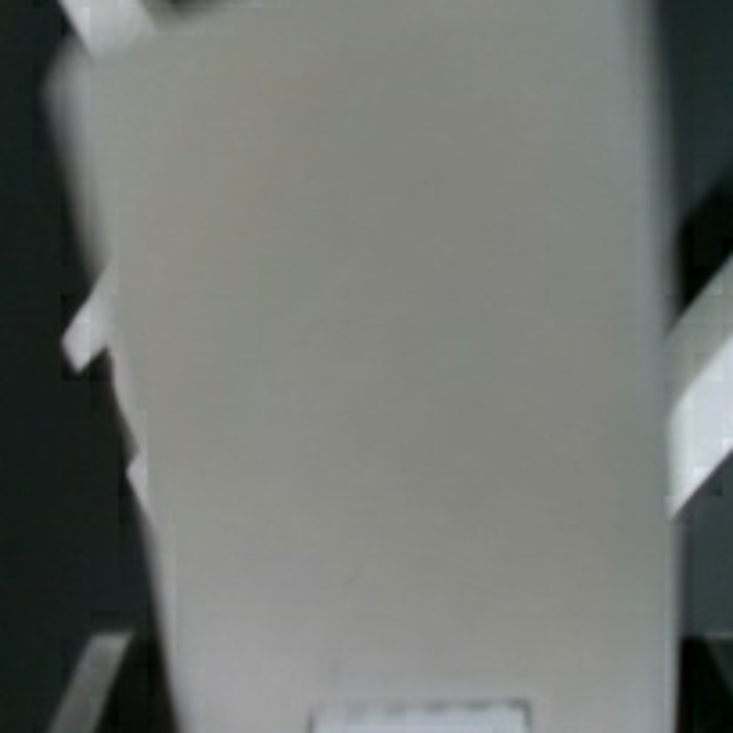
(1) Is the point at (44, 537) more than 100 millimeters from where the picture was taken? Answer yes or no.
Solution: Yes.
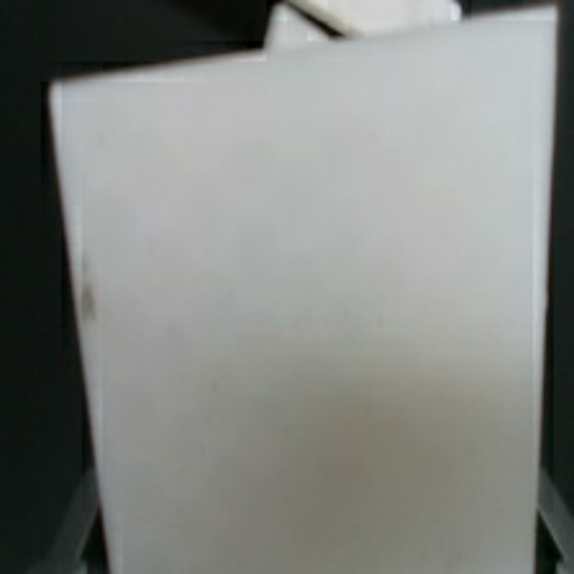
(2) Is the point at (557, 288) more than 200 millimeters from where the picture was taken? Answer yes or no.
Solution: Yes.
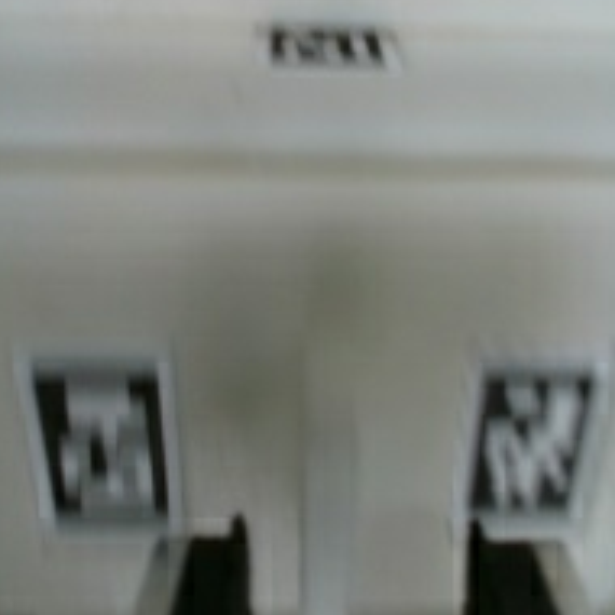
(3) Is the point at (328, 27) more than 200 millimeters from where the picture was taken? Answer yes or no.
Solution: No.
